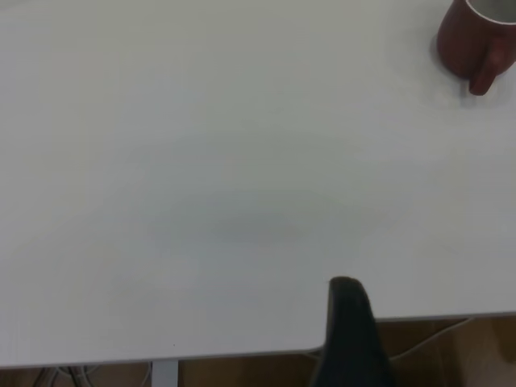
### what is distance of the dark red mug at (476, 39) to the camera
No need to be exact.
52 centimeters

